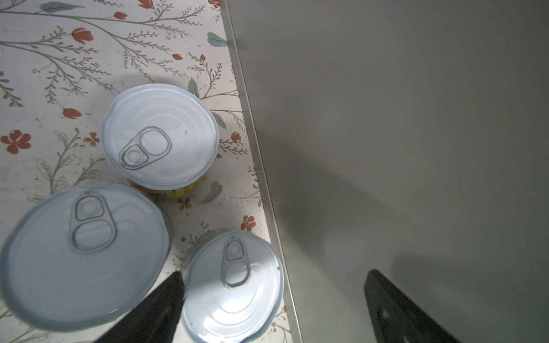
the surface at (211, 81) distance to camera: 22.8cm
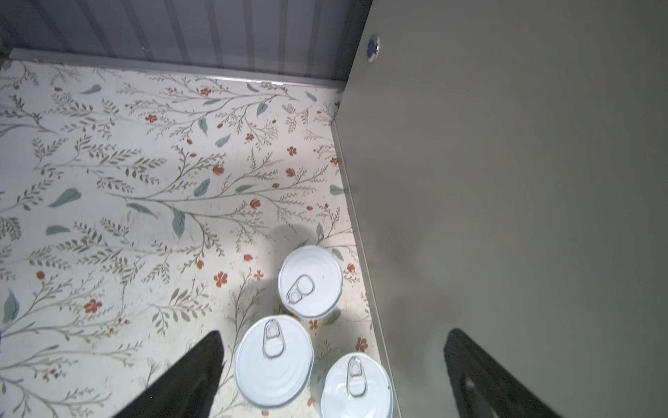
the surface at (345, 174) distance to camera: 38.5cm
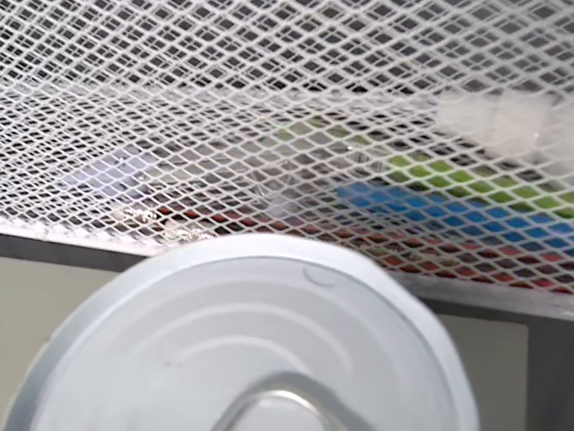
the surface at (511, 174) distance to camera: 18.8cm
